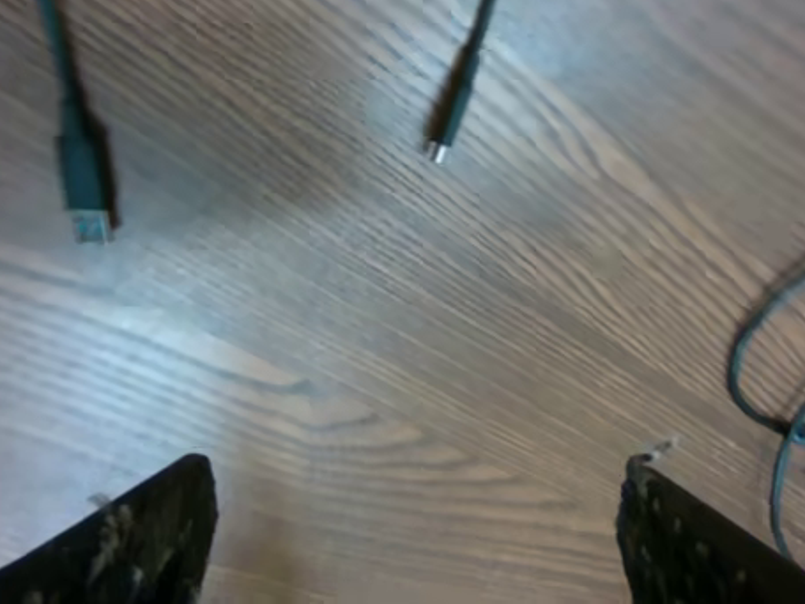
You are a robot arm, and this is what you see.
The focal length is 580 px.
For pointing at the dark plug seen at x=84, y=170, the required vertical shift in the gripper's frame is up.
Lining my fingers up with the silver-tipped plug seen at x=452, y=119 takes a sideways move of 0.4 in right.
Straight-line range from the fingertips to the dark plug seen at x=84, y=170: 6.6 in.
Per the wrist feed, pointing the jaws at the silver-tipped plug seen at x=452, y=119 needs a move up.
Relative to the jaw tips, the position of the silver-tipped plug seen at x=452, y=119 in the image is higher.
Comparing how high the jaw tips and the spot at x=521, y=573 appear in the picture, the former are higher.
